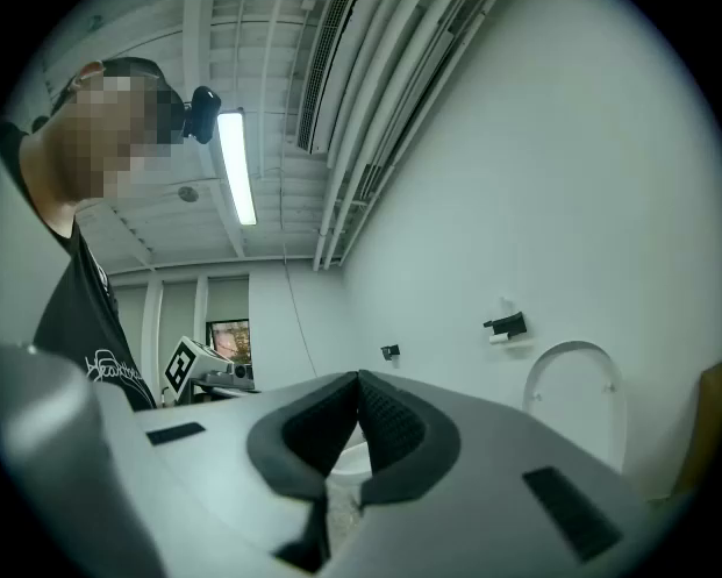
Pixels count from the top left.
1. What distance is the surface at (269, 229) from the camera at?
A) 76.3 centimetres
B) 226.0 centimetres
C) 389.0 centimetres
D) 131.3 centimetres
B
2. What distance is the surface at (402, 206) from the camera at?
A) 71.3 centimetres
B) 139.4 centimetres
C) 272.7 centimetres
B
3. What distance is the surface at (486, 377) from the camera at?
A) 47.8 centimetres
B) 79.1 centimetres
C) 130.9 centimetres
B
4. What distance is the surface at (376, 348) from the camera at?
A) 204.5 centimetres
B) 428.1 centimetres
A
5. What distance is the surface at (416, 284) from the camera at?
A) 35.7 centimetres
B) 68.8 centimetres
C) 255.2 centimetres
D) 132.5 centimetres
D
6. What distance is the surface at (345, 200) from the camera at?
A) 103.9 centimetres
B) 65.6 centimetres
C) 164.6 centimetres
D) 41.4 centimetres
C
